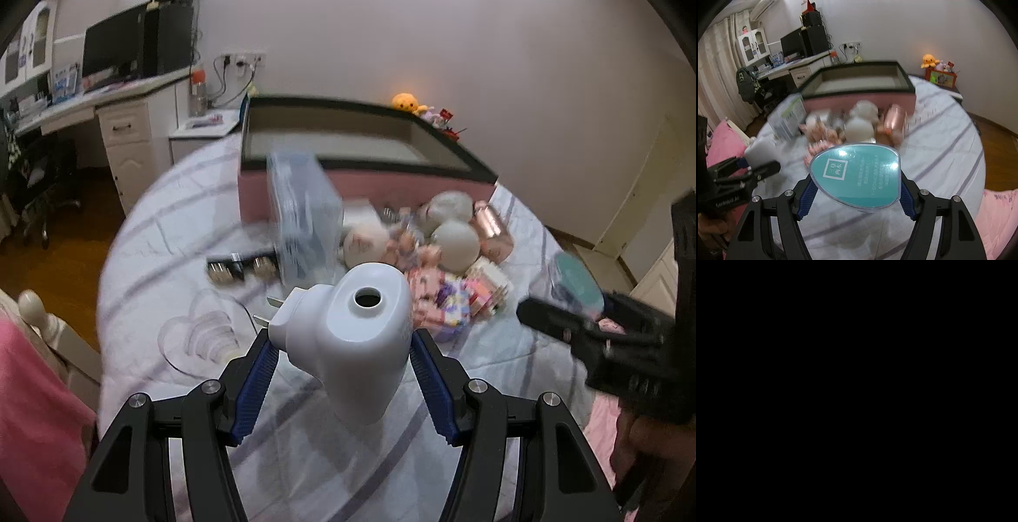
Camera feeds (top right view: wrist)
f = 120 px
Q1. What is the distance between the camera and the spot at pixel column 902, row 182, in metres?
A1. Approximately 0.088 m.

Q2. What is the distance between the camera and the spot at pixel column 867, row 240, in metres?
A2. Approximately 0.100 m.

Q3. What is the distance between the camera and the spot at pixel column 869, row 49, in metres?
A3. Approximately 1.140 m.

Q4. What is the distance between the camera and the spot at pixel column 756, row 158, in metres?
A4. Approximately 0.120 m.

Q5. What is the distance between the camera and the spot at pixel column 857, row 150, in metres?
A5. Approximately 0.093 m.

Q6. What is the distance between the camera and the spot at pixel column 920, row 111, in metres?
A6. Approximately 0.232 m.

